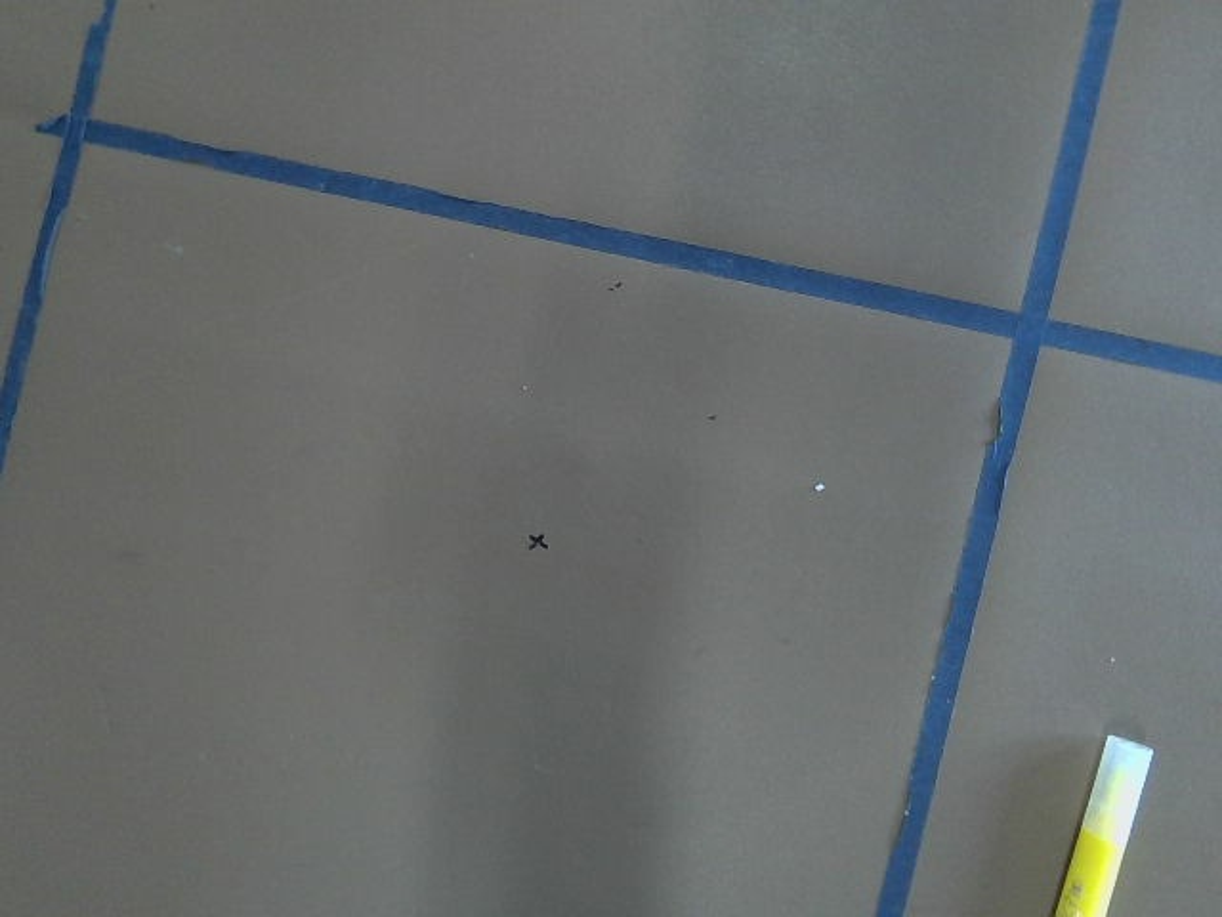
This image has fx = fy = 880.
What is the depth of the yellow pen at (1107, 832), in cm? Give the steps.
Real span: about 1.7 cm
Endpoints: (1081, 824), (1126, 838)
Span in pixels = sqrt((1126 - 1081)^2 + (838 - 824)^2) = 47 px
Distance from the camera = focal length * real span / span in pixels = 880 * 1.7 / 47 = 31.8 cm
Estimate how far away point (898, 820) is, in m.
0.34
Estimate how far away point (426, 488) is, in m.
0.36
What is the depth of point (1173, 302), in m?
0.33
